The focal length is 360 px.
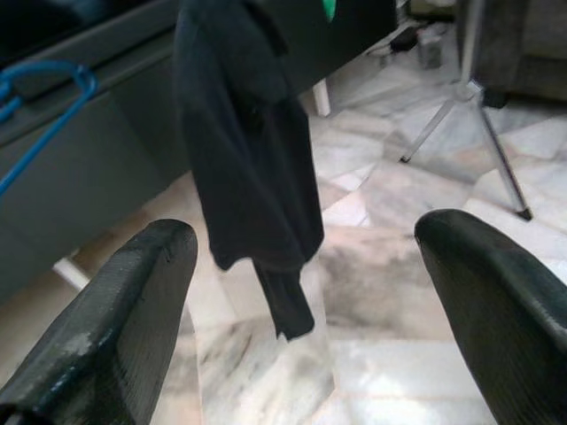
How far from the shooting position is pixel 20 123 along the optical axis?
755 mm

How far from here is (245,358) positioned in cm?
83.1

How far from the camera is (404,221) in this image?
39.68 inches

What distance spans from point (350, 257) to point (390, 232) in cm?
13.3

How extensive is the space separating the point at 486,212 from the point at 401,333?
41.9 centimetres

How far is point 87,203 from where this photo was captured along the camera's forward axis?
34.45 inches

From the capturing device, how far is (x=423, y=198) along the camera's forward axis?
1051 millimetres

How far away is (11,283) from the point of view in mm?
840

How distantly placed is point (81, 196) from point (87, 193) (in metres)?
0.015

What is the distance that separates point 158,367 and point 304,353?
0.794 m

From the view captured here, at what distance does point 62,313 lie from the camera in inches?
2.42

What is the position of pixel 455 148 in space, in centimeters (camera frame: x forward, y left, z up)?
(117.4, -53.7, 19.9)

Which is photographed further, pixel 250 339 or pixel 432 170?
pixel 432 170

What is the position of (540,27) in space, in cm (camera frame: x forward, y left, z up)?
(96.1, -66.2, 48.0)

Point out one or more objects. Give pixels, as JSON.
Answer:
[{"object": "hanging black shirt", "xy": [249, 150]}]

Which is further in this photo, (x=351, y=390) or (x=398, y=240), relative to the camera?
(x=398, y=240)

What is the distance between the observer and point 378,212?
3.451 ft

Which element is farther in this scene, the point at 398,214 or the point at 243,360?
the point at 398,214
